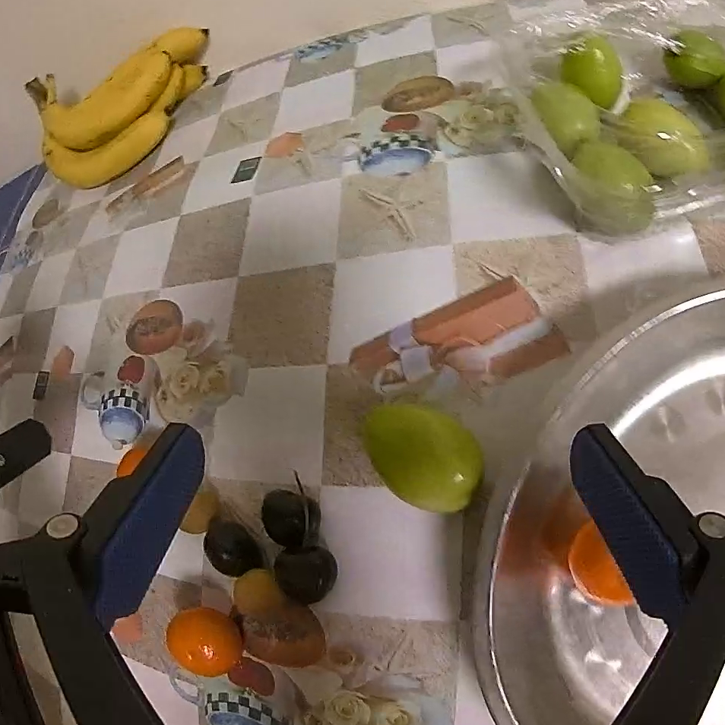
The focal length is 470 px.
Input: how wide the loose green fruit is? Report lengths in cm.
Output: 3.8 cm.
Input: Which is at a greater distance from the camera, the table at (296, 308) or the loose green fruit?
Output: The table.
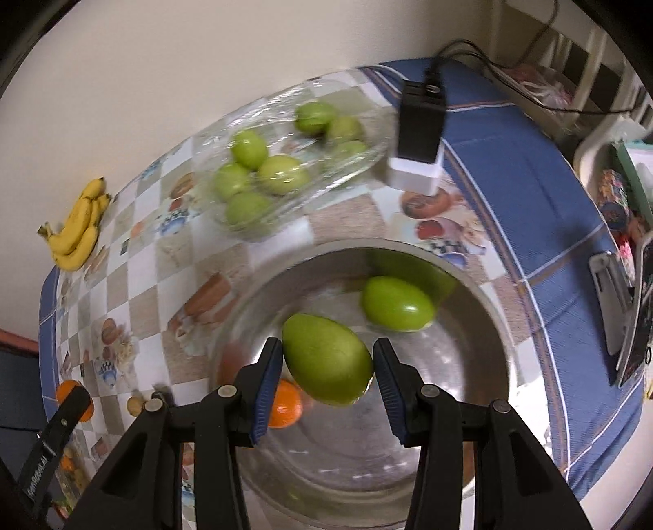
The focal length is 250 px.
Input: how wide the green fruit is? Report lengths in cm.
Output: 5.4 cm.
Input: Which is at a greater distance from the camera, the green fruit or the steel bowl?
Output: The steel bowl.
